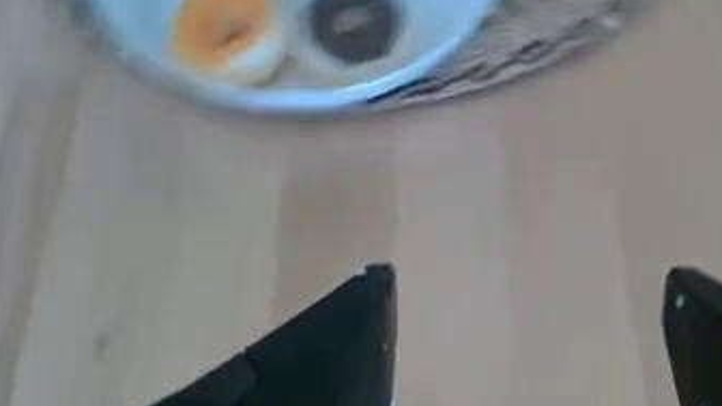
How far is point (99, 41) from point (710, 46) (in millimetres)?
291

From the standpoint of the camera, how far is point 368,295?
0.094m

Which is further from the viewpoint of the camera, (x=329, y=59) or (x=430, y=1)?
(x=430, y=1)

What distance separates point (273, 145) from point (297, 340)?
240 mm

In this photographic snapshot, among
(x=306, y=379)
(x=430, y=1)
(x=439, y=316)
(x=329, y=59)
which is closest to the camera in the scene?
(x=306, y=379)

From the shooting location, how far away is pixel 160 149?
32.1cm

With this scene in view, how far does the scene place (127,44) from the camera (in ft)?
1.019

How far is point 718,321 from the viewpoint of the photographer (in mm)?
82

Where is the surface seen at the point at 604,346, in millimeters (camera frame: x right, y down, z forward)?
(95, 56, 260)

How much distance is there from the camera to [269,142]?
1.038 feet

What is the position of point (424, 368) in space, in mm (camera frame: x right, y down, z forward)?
(25, 63, 266)

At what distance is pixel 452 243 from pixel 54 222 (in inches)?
6.49

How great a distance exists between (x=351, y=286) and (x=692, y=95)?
26.3 centimetres

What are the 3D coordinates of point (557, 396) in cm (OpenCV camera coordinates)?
(7.4, 7.3, 25.5)

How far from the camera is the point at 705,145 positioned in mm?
291

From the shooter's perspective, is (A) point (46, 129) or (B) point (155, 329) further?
(A) point (46, 129)

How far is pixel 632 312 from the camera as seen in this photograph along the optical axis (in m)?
0.264

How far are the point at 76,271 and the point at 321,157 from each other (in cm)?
10.8

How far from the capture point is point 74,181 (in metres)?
0.318

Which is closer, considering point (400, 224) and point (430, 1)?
point (400, 224)

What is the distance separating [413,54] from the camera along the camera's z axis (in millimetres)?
299

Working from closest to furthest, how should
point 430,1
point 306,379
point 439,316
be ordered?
point 306,379, point 439,316, point 430,1

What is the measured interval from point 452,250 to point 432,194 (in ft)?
0.088
